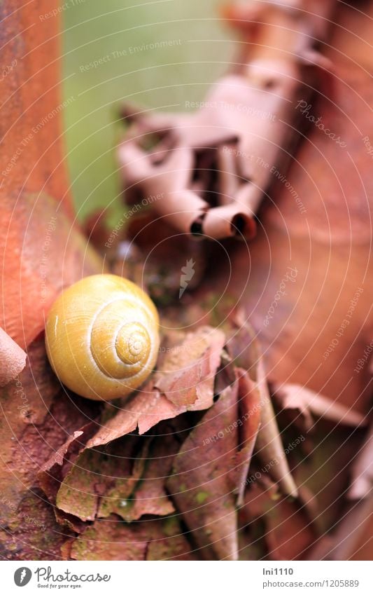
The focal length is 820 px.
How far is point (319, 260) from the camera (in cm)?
16.3
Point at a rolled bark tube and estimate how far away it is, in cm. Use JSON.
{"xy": [229, 222], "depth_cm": 14.6}
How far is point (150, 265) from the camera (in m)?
0.167
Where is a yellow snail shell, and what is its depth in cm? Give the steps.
Pixel: (103, 336)
Edge pixels: (97, 399), (107, 275)
Span in pixels = sqrt((107 - 97)^2 + (399 - 275)^2) = 124 px
True span ≈ 2.1 cm
Distance = focal length * true span / span in pixels = 820 * 2.1 / 124 = 13.9 cm
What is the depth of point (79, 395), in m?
0.139
